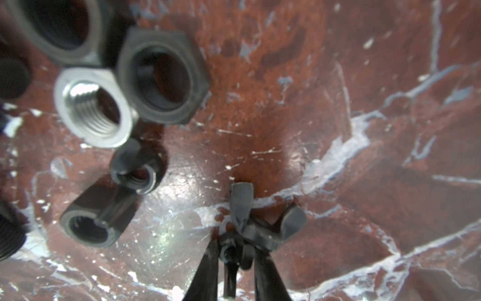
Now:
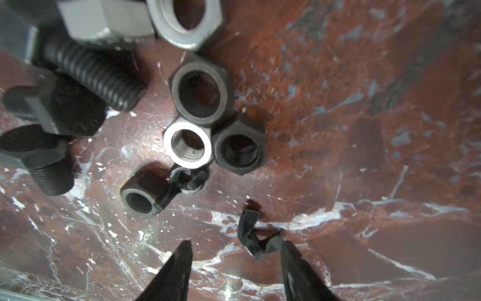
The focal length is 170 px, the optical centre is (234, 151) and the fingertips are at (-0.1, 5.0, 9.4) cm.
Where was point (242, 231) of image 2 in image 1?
[237, 218]
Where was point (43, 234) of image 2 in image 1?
out of view
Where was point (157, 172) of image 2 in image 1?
[105, 181]
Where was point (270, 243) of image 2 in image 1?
[285, 223]
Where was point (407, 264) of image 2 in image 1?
out of view
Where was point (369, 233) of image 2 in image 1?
[424, 150]
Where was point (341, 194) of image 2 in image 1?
[354, 103]
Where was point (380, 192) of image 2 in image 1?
[412, 69]
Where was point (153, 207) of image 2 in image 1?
[108, 228]
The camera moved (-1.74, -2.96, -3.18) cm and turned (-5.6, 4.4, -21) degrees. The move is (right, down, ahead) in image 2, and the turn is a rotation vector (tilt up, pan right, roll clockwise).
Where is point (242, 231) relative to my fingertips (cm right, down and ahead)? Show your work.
Match in image 1: (237, 218)
Lens distortion: small
Without the rotation = (237, 218) rotated by (5.6, -4.4, 21) degrees = (204, 195)
Parallax in x = 204 - 242 = -38 px
Pixels from centre = 204 - 234 = -30 px
Depth = (focal length × move right - pixels from centre × move ahead) / parallax = (170 × (-1.74) - (-30) × (-3.18)) / (-38) = (-295.8 - 95.4) / (-38) = -391.2 / (-38) = 10.3 cm
Right of the camera ≈ 0.5 cm
Down from the camera ≈ 4.5 cm
From the fingertips = (right, down, depth) - fingertips = (0.5, 4.5, 10.3) - (-0.1, 5.0, 9.4) = (0.6, -0.5, 0.9) cm
Would the fingertips close on that exact spot? maybe
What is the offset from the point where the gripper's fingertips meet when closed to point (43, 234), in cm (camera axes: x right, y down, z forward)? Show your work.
Match in image 1: out of view, so can't triangulate
Depth ≈ 16.4 cm
Right of the camera ≈ -18.5 cm
Down from the camera ≈ 7.5 cm
From the fingertips = (right, down, depth) - fingertips = (-18.5, 7.5, 16.4) - (-0.1, 5.0, 9.4) = (-18.4, 2.5, 7.0) cm
Would the fingertips close on that exact spot? no
